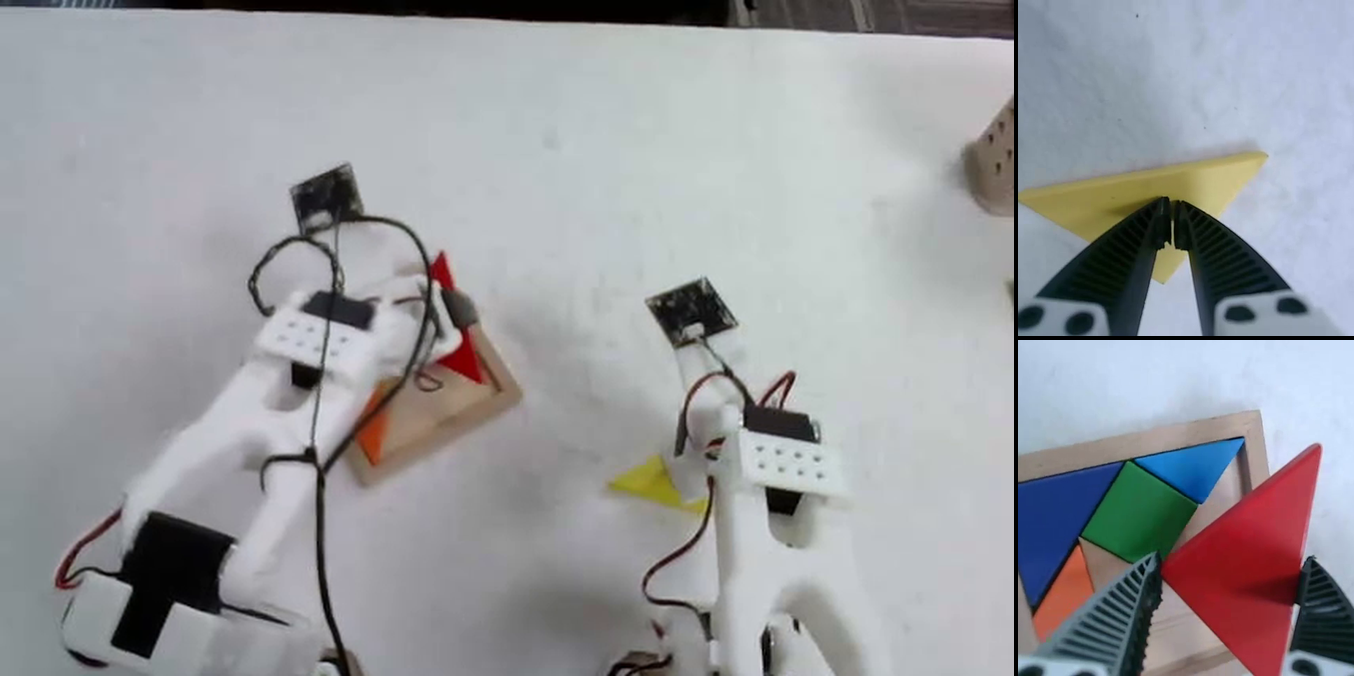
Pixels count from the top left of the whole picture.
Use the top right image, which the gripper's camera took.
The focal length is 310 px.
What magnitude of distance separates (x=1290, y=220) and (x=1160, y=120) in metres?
0.071

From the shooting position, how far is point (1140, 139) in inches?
4.83

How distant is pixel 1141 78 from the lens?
117 millimetres

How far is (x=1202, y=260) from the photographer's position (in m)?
0.095

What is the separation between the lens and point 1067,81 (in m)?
0.115

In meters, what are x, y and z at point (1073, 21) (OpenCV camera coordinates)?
(-0.039, -0.051, 0.110)

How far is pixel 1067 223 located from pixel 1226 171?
0.068 m

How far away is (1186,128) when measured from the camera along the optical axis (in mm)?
123

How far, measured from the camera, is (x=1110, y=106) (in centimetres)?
11.9

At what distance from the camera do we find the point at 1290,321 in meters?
0.071

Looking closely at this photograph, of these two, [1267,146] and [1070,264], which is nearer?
[1070,264]

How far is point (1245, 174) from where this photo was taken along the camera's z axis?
129mm

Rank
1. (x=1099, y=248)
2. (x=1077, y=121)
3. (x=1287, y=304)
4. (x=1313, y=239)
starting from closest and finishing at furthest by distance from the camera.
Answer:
(x=1287, y=304), (x=1099, y=248), (x=1077, y=121), (x=1313, y=239)

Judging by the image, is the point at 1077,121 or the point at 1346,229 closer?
the point at 1077,121

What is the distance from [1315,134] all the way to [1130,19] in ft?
0.272

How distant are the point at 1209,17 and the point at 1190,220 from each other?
0.241 feet

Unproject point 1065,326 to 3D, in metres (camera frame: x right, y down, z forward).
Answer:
(-0.026, 0.035, 0.069)
